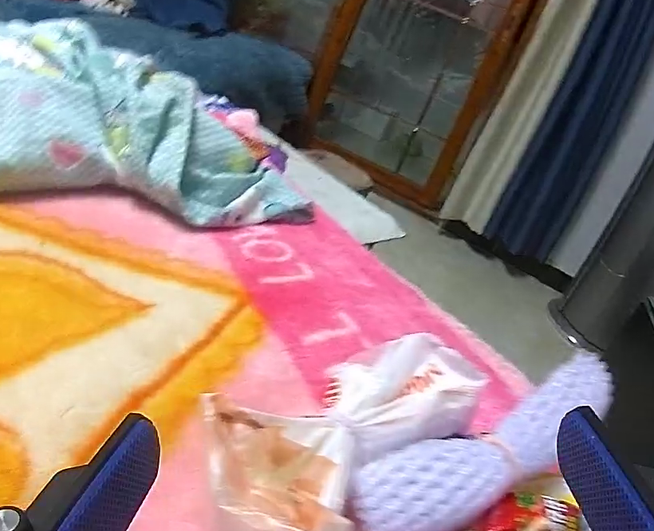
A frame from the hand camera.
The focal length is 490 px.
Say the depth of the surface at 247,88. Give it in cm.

I'd say 176.6 cm.

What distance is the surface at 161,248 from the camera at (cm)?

35.1 cm, roughly.

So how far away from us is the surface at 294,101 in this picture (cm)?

Its depth is about 223.6 cm.

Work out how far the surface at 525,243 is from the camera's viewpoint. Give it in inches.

Approximately 80.0 in.

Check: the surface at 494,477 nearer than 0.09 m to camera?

No.

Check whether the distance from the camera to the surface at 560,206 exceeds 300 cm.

No.

